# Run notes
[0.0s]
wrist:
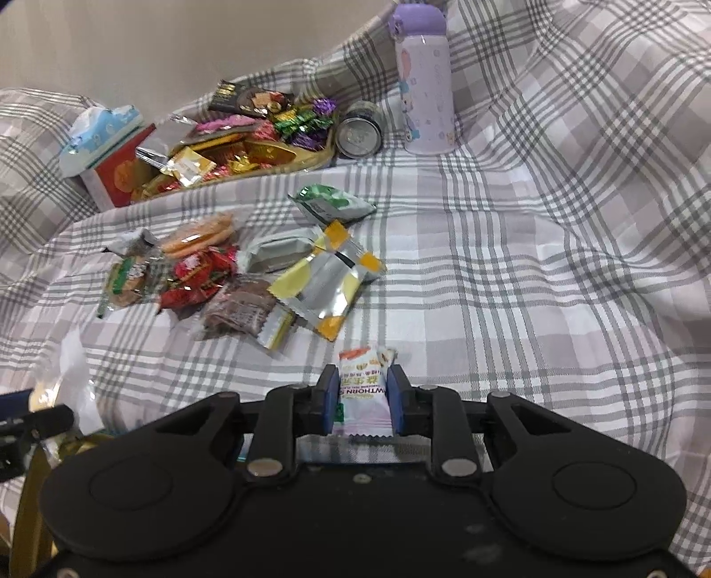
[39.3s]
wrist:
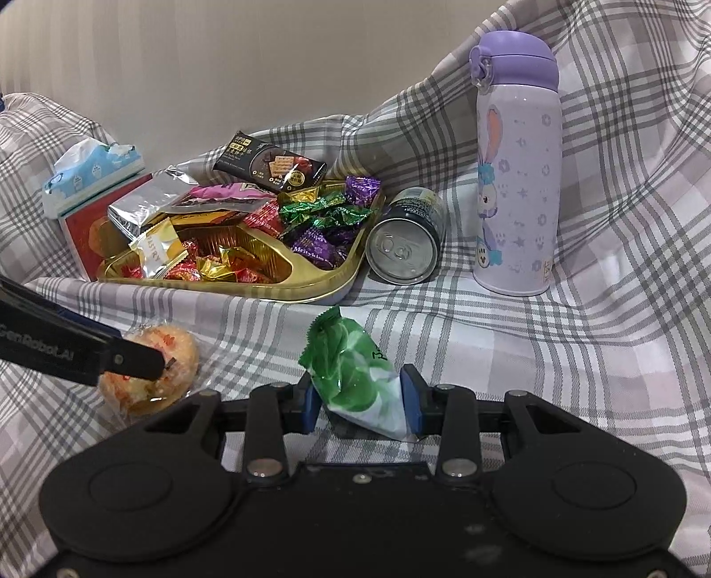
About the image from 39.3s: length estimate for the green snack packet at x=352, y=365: 6.1 cm
